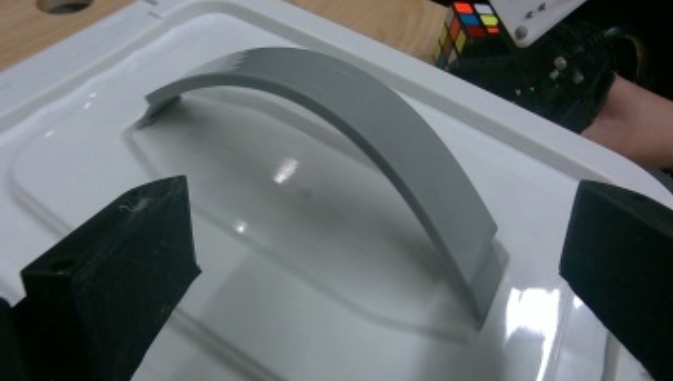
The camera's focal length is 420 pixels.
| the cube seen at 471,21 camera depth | 0.34 m |
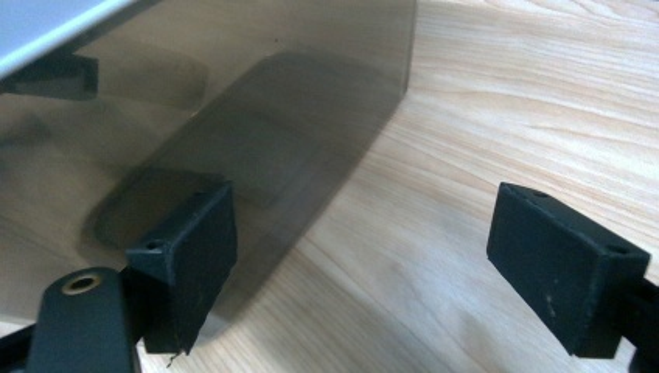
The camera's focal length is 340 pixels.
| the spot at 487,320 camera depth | 0.12 m |
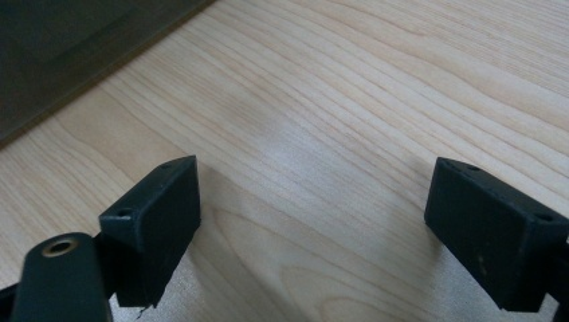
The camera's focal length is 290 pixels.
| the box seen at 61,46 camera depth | 0.14 m |
